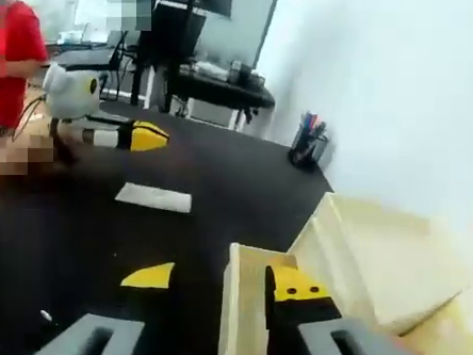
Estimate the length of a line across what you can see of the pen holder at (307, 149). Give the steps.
Physical span ≈ 8.6 cm
Opposite edges: (293, 142), (321, 156)
Span in the image = sqrt((321 - 293)^2 + (156 - 142)^2) = 31 px
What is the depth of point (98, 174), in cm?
34.1
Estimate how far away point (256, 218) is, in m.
0.368
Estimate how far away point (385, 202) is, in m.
0.335
